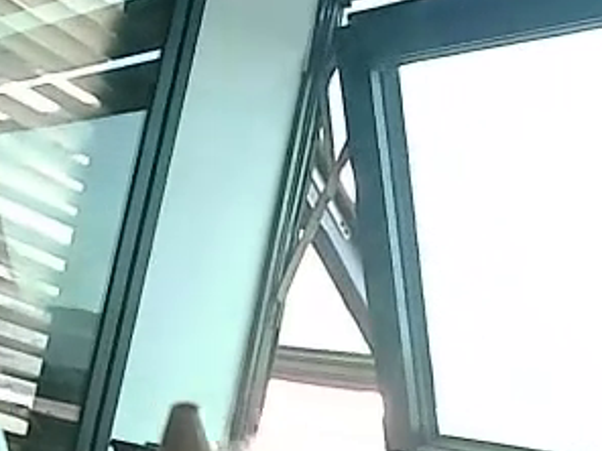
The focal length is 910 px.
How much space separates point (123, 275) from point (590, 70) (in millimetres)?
474

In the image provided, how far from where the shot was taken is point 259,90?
94.8 cm

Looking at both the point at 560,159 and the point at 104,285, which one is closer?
the point at 104,285

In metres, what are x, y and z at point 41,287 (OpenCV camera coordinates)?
(-0.219, 0.052, 0.762)

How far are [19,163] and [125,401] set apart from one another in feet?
0.719

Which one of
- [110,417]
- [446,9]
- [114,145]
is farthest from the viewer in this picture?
[446,9]

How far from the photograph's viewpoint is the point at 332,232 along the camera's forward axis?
1099mm

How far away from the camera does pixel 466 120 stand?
989 millimetres

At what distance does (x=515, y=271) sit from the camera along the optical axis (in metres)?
0.948

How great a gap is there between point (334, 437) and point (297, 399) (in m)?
0.116

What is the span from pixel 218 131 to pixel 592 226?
0.367 m

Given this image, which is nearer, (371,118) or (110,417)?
(110,417)

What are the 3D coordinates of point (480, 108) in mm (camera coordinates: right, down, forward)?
(185, -119, 977)

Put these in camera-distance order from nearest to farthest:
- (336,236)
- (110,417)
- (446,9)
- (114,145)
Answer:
(110,417) → (114,145) → (446,9) → (336,236)

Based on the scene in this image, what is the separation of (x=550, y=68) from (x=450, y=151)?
5.29 inches

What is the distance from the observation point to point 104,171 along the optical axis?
0.819 meters

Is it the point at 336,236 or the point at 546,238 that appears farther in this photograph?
the point at 336,236

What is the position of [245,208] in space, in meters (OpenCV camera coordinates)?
(-0.055, -0.017, 0.909)

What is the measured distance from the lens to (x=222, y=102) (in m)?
0.906

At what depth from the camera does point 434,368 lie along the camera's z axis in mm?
1010

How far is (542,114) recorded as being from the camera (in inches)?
36.58

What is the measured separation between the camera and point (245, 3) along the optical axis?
3.059 ft

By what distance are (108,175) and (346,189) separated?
335 mm
